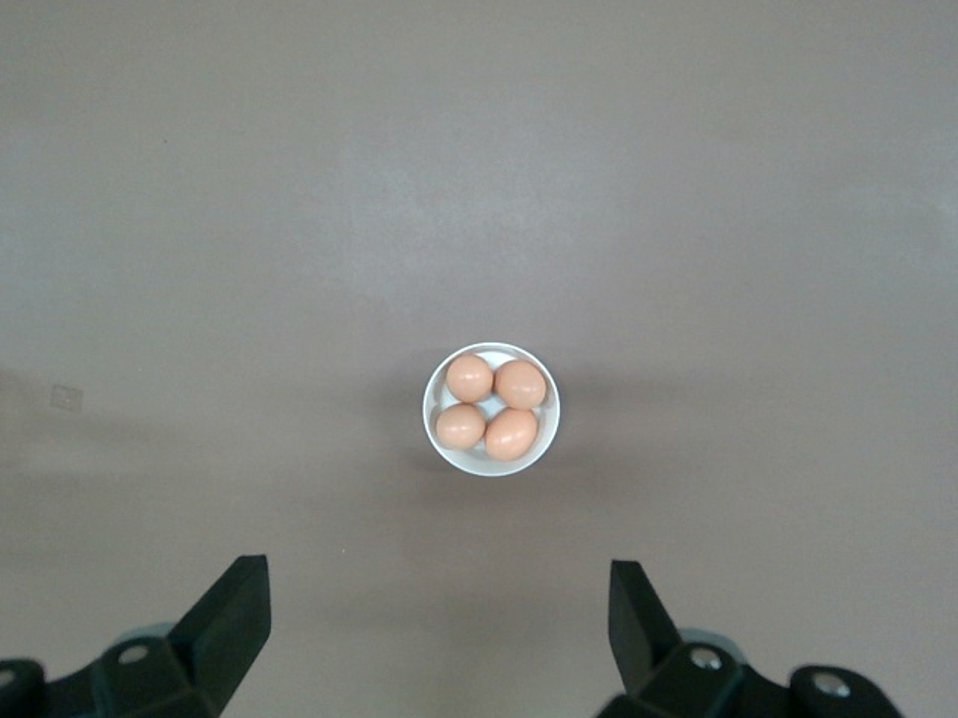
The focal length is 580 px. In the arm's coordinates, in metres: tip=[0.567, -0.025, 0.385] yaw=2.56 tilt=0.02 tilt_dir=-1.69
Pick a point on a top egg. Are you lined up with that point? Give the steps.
Top egg: at (467, 374)
Where the gripper would land: (470, 392)
Offset right in the picture ≈ -0.001 m
Offset up in the picture ≈ 0.016 m
Picture right, in the arm's axes = (cos(yaw), sin(yaw)) = (cos(2.56), sin(2.56)) = (-0.836, 0.549)
Picture up, in the arm's axes = (-sin(yaw), cos(yaw)) = (-0.549, -0.836)
Move = offset right · picture right + offset up · picture up = -0.001 · (-0.836, 0.549) + 0.016 · (-0.549, -0.836) = (-0.008, -0.014) m
New position = tip + move = (0.567, -0.025) + (-0.008, -0.014) = (0.559, -0.039) m
Length of the move = √((-0.008)² + (-0.014)²) = 0.016 m
Lined up (within 0.02 m)? 0.016 < 0.02, so yes
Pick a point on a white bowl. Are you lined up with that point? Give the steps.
White bowl: at (473, 462)
Where the gripper would land: (470, 392)
Offset right in the picture ≈ 0.003 m
Offset up in the picture ≈ -0.066 m
Picture right, in the arm's axes = (cos(yaw), sin(yaw)) = (cos(2.56), sin(2.56)) = (-0.836, 0.549)
Picture up, in the arm's axes = (-sin(yaw), cos(yaw)) = (-0.549, -0.836)
Move = offset right · picture right + offset up · picture up = 0.003 · (-0.836, 0.549) + (-0.066) · (-0.549, -0.836) = (0.034, 0.057) m
New position = tip + move = (0.567, -0.025) + (0.034, 0.057) = (0.601, 0.032) m
Length of the move = √(0.034² + 0.057²) = 0.066 m
Lined up (within 0.02 m)? 0.066 ≥ 0.02, so no
